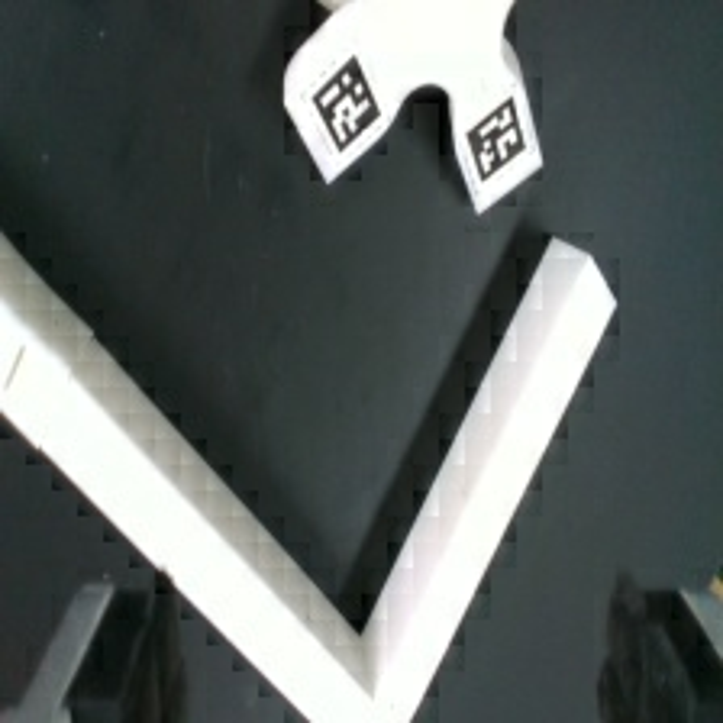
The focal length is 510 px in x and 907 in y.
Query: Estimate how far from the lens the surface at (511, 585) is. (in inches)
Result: 11.2 inches.
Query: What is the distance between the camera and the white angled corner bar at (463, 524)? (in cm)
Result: 23.5 centimeters.
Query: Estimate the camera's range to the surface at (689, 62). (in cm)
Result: 25.8 centimeters.
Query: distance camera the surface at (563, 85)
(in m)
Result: 0.244 meters.
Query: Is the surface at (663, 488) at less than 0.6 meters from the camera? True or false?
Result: True.
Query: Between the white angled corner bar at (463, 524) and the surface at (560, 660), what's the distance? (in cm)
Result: 11.3 centimeters.
